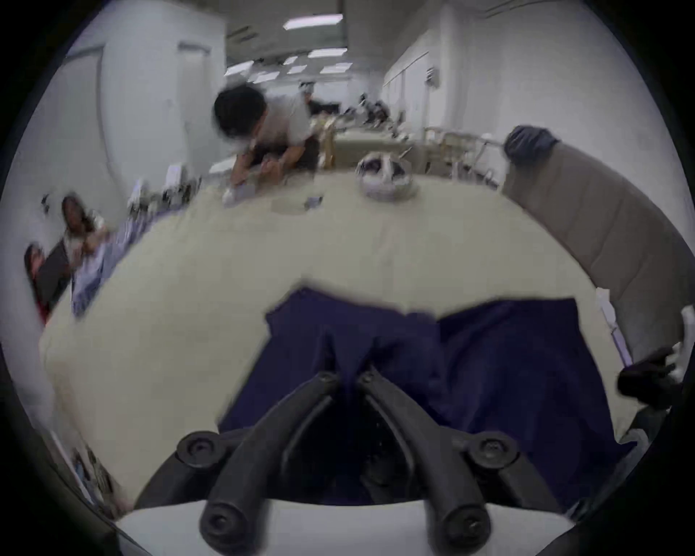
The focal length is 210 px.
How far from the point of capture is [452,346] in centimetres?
23.3

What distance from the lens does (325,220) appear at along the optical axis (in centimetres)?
48.4

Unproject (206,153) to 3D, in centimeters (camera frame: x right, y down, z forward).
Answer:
(-201.9, -179.8, 213.9)

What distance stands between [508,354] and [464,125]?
12.756 ft

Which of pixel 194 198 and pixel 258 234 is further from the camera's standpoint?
pixel 194 198

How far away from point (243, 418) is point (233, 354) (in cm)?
9.4

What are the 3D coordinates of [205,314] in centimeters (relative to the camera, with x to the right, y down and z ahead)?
(-22.6, 5.7, 27.5)

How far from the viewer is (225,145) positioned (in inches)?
100.10

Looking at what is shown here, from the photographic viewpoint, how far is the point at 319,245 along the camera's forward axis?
404 millimetres

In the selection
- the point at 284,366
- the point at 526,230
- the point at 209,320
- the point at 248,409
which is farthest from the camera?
the point at 526,230

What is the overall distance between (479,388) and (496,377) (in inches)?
1.26

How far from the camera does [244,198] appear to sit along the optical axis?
61.5cm

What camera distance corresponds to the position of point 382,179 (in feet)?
1.86

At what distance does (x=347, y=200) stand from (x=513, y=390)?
0.58 meters

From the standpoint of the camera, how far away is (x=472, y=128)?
2422mm

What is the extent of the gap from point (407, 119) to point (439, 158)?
12.011 ft

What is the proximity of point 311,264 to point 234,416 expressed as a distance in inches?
10.58

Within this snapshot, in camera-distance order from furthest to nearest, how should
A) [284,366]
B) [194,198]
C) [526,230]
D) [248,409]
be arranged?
[194,198], [526,230], [284,366], [248,409]

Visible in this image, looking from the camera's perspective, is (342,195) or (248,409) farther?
(342,195)

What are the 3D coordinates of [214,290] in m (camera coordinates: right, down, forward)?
(-0.232, 0.021, 0.312)

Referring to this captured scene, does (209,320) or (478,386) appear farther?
(209,320)

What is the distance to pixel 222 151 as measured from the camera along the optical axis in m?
2.51

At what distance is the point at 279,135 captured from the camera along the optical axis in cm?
79.5
